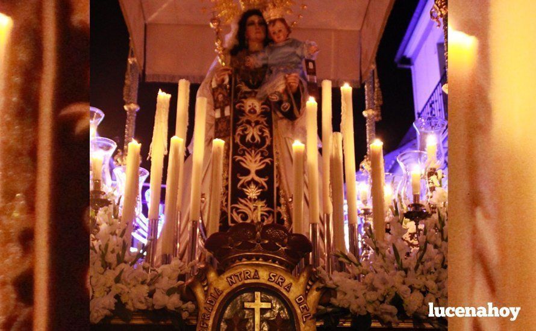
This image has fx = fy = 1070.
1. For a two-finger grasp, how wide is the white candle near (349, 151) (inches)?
about 1.7 in
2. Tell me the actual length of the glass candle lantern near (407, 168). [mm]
about 243 mm
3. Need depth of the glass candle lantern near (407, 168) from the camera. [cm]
about 483.2 cm
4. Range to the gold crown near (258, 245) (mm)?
about 3864 mm
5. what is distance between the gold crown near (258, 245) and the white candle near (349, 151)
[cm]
about 93.2 cm
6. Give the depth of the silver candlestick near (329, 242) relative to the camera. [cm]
about 446.6 cm
